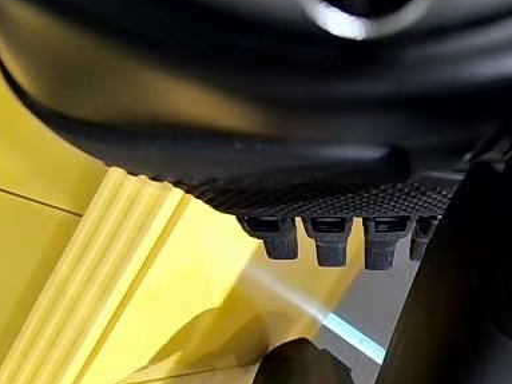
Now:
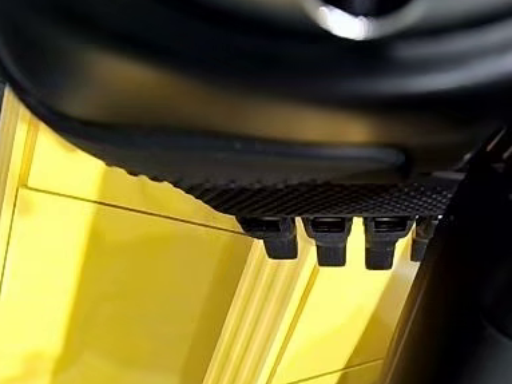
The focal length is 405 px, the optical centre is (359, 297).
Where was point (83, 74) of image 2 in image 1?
on the gripper
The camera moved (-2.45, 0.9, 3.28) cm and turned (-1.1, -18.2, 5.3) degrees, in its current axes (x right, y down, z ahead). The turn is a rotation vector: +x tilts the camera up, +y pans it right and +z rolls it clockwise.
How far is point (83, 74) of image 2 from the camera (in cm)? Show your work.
Same point in image 1: it moves with the camera, so can't triangulate
Depth by eye ≈ 4.5 cm
